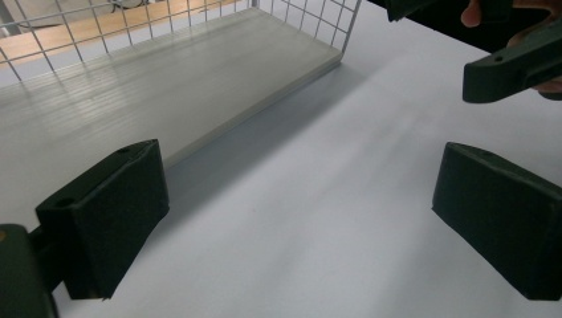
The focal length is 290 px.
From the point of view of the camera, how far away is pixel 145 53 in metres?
0.30

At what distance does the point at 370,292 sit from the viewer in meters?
0.18

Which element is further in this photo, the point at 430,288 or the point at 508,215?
the point at 430,288

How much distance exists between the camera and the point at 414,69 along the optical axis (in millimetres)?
382

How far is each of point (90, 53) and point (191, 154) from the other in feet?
0.60

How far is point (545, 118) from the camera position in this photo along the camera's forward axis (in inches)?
13.74

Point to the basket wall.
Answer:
[312,20]

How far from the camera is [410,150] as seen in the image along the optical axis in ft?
0.91

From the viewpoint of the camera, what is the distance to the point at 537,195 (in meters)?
0.06

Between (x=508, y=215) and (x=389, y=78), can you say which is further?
(x=389, y=78)

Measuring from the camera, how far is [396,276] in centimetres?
19.4

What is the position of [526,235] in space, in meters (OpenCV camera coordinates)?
(0.057, 0.017, 0.066)

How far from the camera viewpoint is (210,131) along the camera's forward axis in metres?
0.24

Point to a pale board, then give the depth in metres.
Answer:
(165,80), 0.272 metres

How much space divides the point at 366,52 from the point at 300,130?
0.20 meters

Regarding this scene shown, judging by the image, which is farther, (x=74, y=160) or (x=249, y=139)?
(x=249, y=139)

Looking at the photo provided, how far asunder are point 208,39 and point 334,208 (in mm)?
242

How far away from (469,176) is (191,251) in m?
0.16

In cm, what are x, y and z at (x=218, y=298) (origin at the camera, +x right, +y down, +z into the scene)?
(-3.7, 8.3, 17.0)
